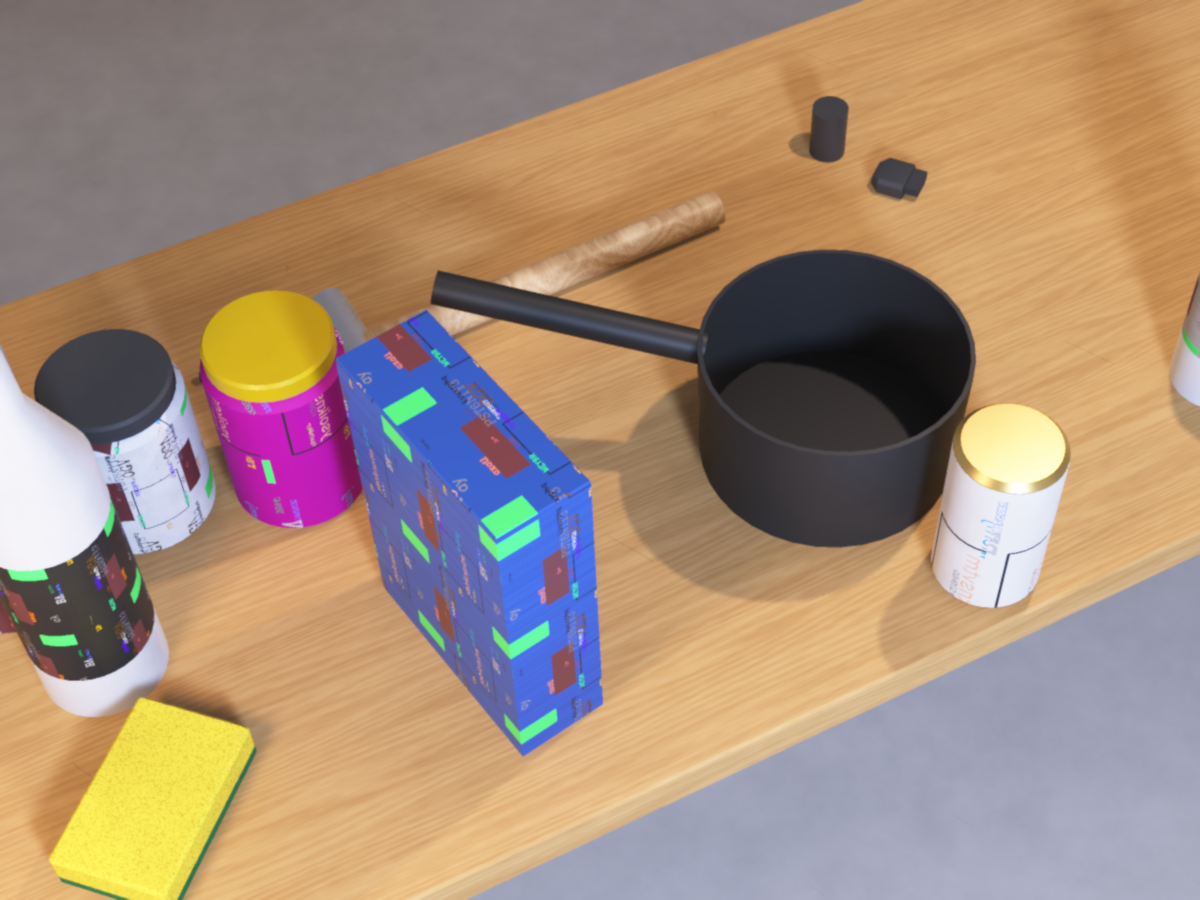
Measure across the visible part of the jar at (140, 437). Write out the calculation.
Physical size ≈ 14.0 cm
Endpoints: (77, 338), (197, 526)
Size in pixels = √((197 − 77)² + (526 − 338)²) = 223 px
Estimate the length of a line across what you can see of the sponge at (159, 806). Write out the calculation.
Physical size ≈ 7.6 cm
Endpoints: (95, 774), (214, 834)
Size in pixels = √((214 − 95)² + (834 − 774)²) = 133 px
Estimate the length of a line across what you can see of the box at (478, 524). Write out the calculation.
Physical size ≈ 23.6 cm
Endpoints: (340, 356), (600, 673)
Size in pixels = √((600 − 340)² + (673 − 356)²) = 410 px
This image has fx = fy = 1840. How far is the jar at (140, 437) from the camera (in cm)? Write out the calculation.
Distance = focal length × physical size ÷ size in pixels = 1840 × 14.0 ÷ 223 = 115.5 cm
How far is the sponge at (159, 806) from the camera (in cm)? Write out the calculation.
Distance = focal length × physical size ÷ size in pixels = 1840 × 7.6 ÷ 133 = 105.1 cm
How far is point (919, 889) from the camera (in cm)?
178.3
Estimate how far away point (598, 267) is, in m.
1.29
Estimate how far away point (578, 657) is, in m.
1.03
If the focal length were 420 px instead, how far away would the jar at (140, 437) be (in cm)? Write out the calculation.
Distance = focal length × physical size ÷ size in pixels = 420 × 14.0 ÷ 223 = 26.4 cm
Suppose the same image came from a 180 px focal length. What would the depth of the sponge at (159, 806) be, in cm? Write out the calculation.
Distance = focal length × physical size ÷ size in pixels = 180 × 7.6 ÷ 133 = 10.3 cm
